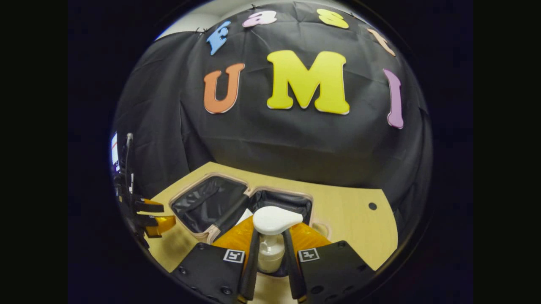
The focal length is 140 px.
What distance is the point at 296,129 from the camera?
1.950ft

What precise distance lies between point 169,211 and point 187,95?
2.698ft

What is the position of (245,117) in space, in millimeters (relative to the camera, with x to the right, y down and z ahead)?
(-115, -266, 641)

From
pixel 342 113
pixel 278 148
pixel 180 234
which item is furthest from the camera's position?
pixel 278 148

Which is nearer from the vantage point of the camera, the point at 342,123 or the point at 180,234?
the point at 180,234

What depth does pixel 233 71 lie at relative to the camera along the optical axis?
1.796 feet

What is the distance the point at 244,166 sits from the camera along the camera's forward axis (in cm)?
78.5

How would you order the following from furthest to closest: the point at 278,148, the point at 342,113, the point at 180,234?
the point at 278,148, the point at 342,113, the point at 180,234

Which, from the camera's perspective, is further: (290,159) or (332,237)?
(290,159)

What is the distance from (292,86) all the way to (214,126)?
0.50 m

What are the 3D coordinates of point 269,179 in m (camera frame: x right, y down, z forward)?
(0.003, 0.080, 0.679)

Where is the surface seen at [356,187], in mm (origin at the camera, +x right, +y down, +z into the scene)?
(465, 134, 619)

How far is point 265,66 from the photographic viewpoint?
0.49m

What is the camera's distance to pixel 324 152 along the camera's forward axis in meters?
0.60

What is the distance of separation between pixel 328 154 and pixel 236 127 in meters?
0.47

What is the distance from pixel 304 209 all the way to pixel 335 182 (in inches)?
12.42

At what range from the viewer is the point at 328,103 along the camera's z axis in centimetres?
48.7

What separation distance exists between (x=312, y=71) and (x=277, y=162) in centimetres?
52.7

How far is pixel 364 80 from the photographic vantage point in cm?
37.5

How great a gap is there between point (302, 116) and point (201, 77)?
680mm

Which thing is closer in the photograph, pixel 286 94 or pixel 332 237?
pixel 332 237

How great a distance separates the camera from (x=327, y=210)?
1.500 feet

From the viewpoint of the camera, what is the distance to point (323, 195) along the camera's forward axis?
0.54 m
